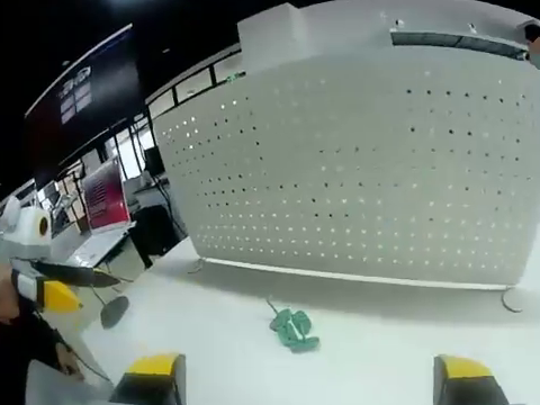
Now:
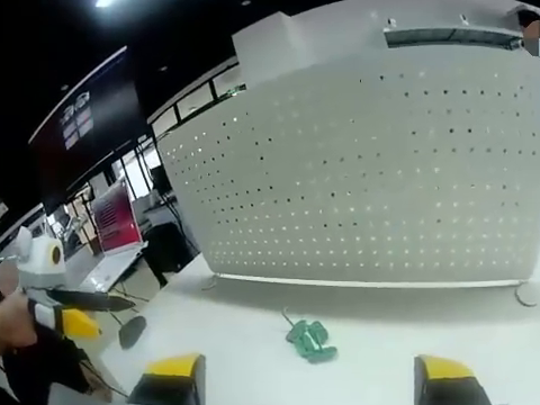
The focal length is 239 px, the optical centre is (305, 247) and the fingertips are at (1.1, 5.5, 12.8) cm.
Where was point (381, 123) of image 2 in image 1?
[381, 118]
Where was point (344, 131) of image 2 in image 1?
[343, 123]
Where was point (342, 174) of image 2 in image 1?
[337, 166]
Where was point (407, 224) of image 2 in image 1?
[399, 220]
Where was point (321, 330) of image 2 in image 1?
[305, 319]
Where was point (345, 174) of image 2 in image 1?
[340, 166]
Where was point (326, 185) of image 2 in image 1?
[320, 175]
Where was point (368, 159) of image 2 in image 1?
[364, 152]
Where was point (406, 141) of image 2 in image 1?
[404, 137]
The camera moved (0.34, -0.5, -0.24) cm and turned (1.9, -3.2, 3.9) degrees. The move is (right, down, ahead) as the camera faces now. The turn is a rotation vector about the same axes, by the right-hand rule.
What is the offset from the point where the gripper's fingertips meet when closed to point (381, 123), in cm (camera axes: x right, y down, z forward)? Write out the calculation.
Match in image 1: (381, 118)
Lens distortion: too large to triangulate
Depth by eye ~ 26.5 cm
Right of the camera ~ 9.7 cm
Down from the camera ~ -15.9 cm
Offset = (right, down, depth) - fingertips = (9.7, -15.9, 26.5) - (1.1, 5.5, 12.8) = (8.6, -21.4, 13.7) cm
If I closed now, would that point be between the fingertips? no
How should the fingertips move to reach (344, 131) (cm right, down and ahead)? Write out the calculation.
Match in image 1: (343, 123)
Lens distortion: too large to triangulate
Depth by eye ~ 29.0 cm
Right of the camera ~ 5.2 cm
Down from the camera ~ -15.6 cm
Offset = (right, down, depth) - fingertips = (5.2, -15.6, 29.0) - (1.1, 5.5, 12.8) = (4.1, -21.1, 16.2) cm
If I closed now, would that point be between the fingertips? no
